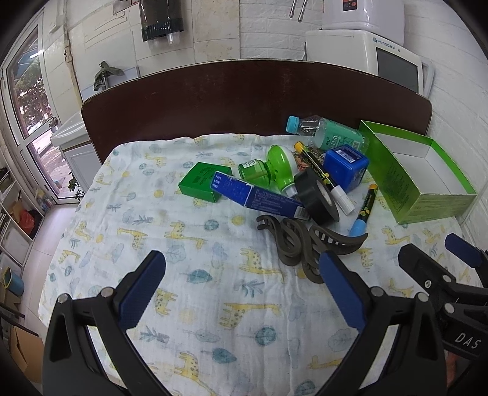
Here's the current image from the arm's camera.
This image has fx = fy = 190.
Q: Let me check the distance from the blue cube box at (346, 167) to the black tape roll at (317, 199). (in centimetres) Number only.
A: 8.9
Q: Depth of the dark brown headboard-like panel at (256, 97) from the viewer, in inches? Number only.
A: 11.1
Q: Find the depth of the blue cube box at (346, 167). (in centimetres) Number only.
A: 22.0
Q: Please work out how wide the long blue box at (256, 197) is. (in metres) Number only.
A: 0.018
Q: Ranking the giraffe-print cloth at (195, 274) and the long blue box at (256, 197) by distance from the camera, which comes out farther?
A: giraffe-print cloth
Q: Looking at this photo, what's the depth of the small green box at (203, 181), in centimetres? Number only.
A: 25.4
